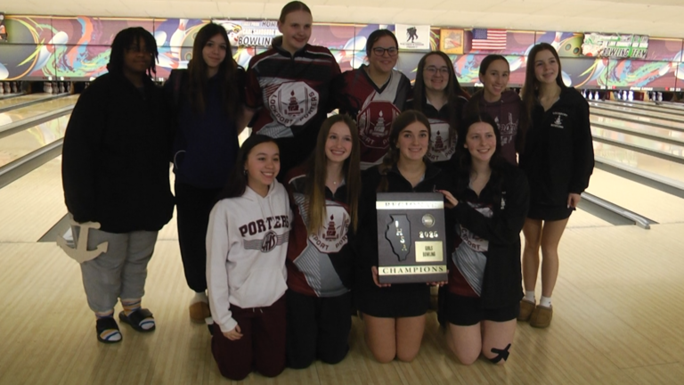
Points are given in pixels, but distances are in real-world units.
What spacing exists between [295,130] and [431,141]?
1.66 ft

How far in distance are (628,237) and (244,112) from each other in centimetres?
241

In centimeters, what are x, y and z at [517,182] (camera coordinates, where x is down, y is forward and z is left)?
(-3, 178, -58)

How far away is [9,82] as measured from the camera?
9.13 m

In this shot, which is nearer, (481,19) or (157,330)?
(157,330)

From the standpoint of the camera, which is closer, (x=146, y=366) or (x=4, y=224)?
(x=146, y=366)

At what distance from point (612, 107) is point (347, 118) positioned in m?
9.72

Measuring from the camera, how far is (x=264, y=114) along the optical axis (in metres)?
1.98

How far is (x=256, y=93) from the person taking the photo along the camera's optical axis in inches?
76.5

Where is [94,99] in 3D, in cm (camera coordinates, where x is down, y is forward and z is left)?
(-29, 172, 78)

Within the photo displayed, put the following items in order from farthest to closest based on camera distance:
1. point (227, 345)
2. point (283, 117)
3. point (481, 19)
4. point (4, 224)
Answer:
point (481, 19)
point (4, 224)
point (283, 117)
point (227, 345)

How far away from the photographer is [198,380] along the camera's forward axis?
5.48ft

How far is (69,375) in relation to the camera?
5.46 ft

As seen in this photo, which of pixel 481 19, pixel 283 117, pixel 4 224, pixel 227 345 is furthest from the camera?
pixel 481 19

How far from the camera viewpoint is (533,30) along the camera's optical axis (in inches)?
381

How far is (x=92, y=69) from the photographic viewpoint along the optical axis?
9.03m

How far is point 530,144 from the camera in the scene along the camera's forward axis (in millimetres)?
2033

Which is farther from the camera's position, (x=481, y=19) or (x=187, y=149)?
(x=481, y=19)

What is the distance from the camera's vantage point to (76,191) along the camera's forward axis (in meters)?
1.71

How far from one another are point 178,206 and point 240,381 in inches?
25.9

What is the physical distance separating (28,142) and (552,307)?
497cm

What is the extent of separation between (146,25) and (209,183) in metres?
7.63

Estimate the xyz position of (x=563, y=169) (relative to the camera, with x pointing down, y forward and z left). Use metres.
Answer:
(-0.08, 1.99, -0.81)
